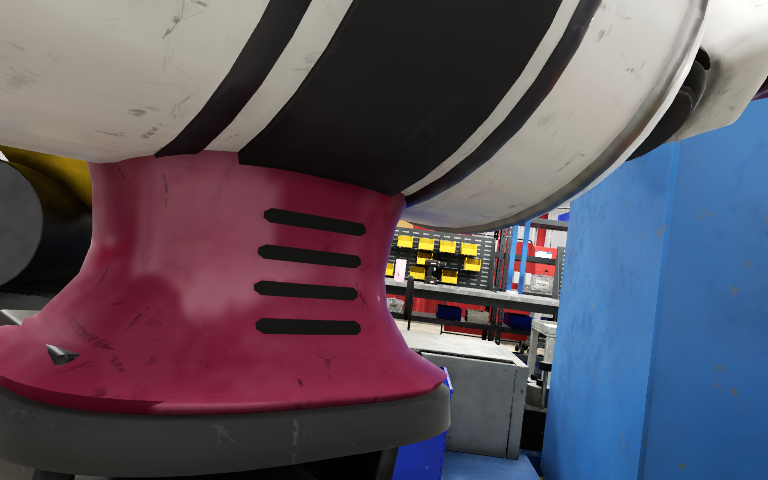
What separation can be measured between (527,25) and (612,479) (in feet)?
3.218

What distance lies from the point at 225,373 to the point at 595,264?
45.24 inches

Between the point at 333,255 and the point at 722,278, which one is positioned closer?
the point at 333,255

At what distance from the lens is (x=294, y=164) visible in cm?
20.0

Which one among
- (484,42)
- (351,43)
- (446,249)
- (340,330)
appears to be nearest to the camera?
(351,43)

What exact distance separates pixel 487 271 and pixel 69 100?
5.822m

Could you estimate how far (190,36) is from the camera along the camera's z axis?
147 millimetres

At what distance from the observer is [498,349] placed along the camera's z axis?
5.432ft

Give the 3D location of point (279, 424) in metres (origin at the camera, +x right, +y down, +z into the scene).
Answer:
(-0.031, 0.055, 0.182)

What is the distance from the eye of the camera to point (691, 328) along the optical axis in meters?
0.894

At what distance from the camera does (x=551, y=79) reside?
0.693 feet

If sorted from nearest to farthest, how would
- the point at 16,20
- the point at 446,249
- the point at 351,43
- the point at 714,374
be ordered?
the point at 16,20 → the point at 351,43 → the point at 714,374 → the point at 446,249

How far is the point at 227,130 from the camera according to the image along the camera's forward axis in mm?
181

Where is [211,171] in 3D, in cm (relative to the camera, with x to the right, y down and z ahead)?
(-5.4, -2.1, 19.2)

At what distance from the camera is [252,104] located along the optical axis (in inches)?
6.79

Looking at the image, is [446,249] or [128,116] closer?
[128,116]

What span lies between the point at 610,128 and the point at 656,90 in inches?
0.90

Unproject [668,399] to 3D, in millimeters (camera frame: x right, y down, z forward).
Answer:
(414, 232, 892)

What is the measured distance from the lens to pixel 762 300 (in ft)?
2.924

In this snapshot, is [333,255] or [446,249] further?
[446,249]

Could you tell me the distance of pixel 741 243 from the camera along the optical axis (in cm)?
89.6

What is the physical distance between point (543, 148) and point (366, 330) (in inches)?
3.89

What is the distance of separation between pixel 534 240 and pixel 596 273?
10909mm
